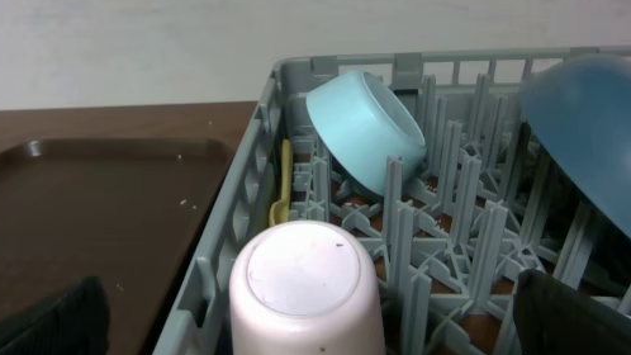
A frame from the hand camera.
pixel [488, 6] vs pixel [285, 181], which is further away
Reply in plain English. In this photo, of pixel [488, 6] and pixel [285, 181], the more distant one is pixel [488, 6].
Let me know the depth of pixel [100, 28]. Reply in plain English. The camera is separated from pixel [100, 28] by 55.9 cm.
Checking: how far is pixel [364, 211] from my camera right now? Reply in plain English. Pixel [364, 211] appears at a camera distance of 36.4 cm.
Check: pixel [359, 171] nearer than 20 cm to camera? Reply YES or NO. NO
what is distance between pixel [488, 6] and pixel [100, 28]
Reply in plain English. Measured in 3D, the distance from pixel [488, 6] to pixel [100, 28] is 53.0 cm.
What's the distance from my viewpoint to pixel [27, 353]? Reply in plain English. The range from the camera to pixel [27, 353] is 6.9 cm.
